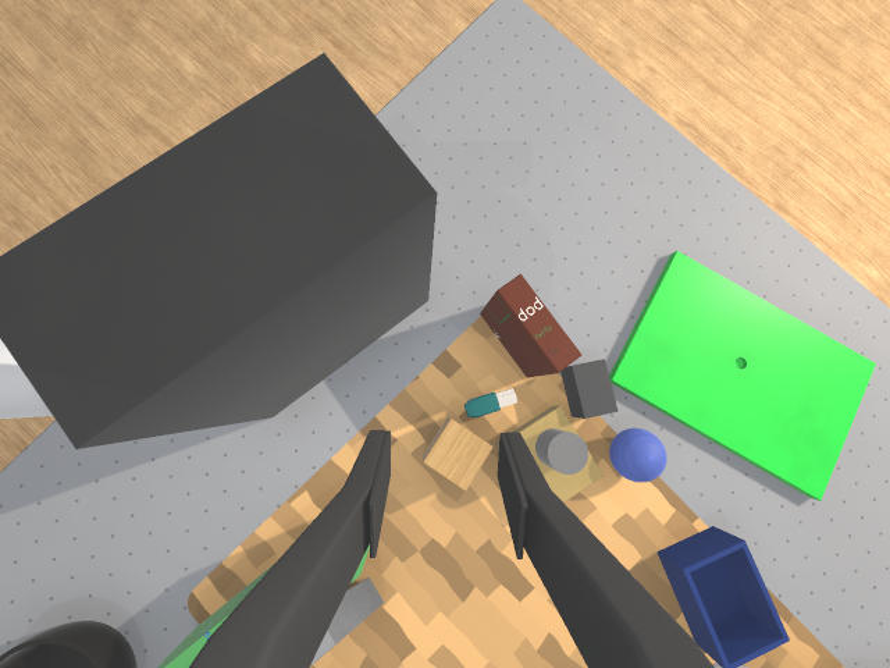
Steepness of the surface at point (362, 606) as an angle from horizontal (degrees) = 90 degrees
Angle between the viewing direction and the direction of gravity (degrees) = 9 degrees
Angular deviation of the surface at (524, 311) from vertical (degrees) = 89 degrees
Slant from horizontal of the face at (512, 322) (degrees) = 89 degrees
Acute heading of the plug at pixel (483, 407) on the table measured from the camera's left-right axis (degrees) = 17 degrees
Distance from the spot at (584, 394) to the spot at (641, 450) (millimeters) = 55 millimetres
